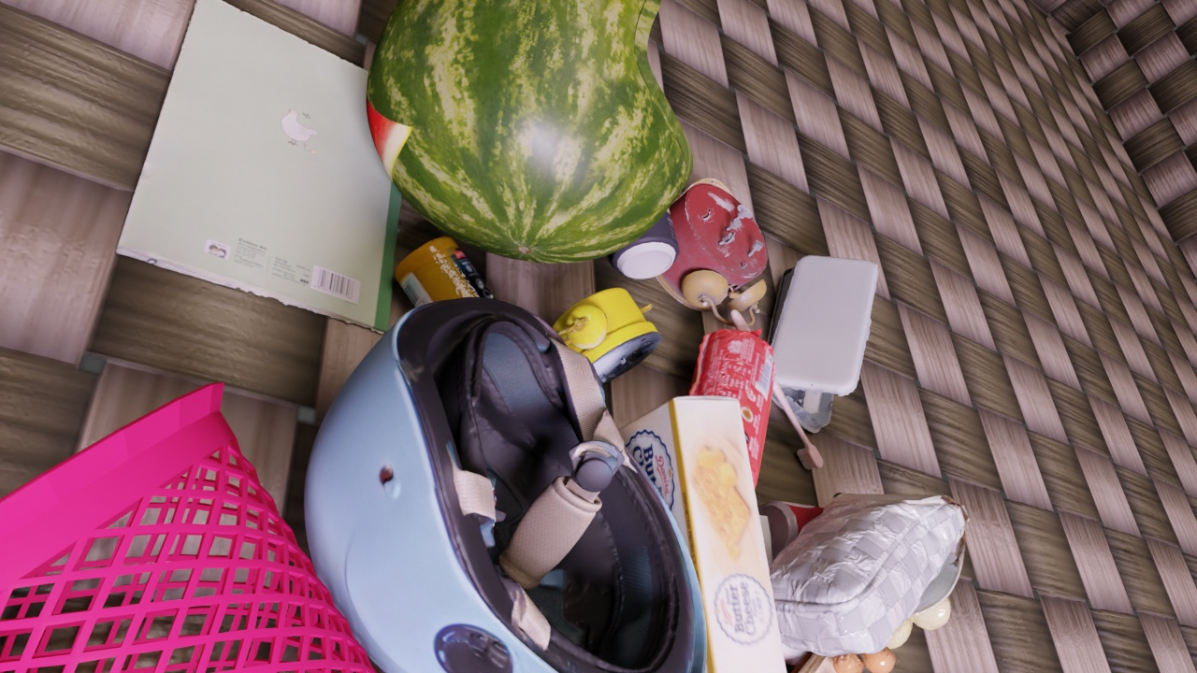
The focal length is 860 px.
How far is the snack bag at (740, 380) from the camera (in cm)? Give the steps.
Opposite edges: (721, 329), (755, 484)
Real span ≈ 14.0 cm
Span in pixels = sqrt((755 - 721)^2 + (484 - 329)^2) = 159 px
Depth = focal length * real span / span in pixels = 860 * 14.0 / 159 = 75.7 cm
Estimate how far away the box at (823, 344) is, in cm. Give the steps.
Opposite edges: (841, 258), (809, 432)
Real span ≈ 18.7 cm
Span in pixels = sqrt((841 - 809)^2 + (432 - 258)^2) = 177 px
Depth = focal length * real span / span in pixels = 860 * 18.7 / 177 = 90.9 cm
